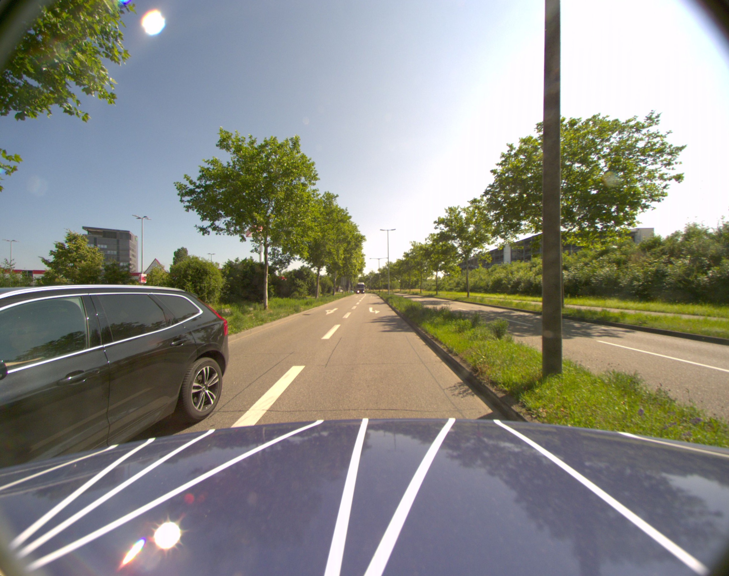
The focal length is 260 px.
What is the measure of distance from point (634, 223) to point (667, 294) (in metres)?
10.1

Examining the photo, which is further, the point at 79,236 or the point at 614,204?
the point at 79,236

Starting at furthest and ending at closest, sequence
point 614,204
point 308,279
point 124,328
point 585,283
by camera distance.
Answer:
point 308,279 → point 585,283 → point 614,204 → point 124,328

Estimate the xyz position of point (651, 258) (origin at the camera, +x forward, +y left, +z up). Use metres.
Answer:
(22.65, -25.24, 2.87)

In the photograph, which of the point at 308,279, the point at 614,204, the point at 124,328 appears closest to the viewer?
the point at 124,328

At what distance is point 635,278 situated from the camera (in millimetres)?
21918

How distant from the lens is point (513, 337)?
28.3ft

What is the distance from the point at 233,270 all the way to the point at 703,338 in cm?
2905

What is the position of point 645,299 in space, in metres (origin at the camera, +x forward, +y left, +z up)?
(20.57, -22.47, -0.71)

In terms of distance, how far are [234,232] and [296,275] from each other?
37069mm

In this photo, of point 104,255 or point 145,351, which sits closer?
point 145,351

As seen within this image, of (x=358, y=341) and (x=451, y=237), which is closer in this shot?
(x=358, y=341)

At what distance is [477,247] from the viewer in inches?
1226

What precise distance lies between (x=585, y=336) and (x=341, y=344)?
8315mm

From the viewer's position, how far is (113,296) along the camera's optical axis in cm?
1374

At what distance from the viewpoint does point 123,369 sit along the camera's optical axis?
224cm

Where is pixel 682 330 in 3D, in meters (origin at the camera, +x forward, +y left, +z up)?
(8.73, -10.80, -1.34)

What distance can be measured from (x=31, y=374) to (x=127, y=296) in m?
17.8

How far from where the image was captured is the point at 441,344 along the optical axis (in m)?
6.33

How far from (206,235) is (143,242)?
32940mm

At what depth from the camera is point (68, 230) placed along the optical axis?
18688 millimetres

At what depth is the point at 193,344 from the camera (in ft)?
10.1

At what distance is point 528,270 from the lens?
138ft
